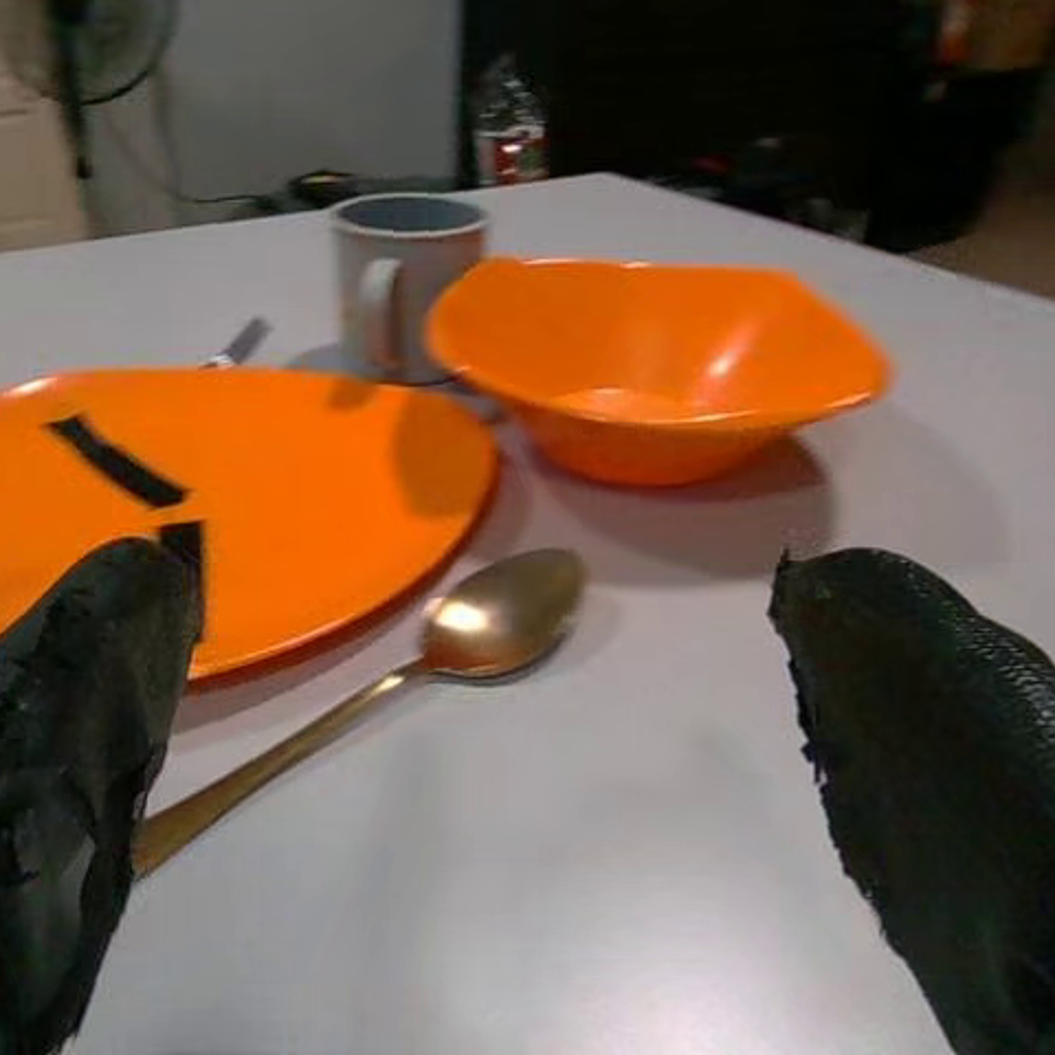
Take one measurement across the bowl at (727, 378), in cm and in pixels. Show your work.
True span ~ 16.5 cm
Edge pixels: (442, 364), (884, 386)
Span in pixels = sqrt((884 - 442)**2 + (386 - 364)**2) = 443 px
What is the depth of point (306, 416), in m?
0.412
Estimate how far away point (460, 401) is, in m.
0.447
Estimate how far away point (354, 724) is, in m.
0.267
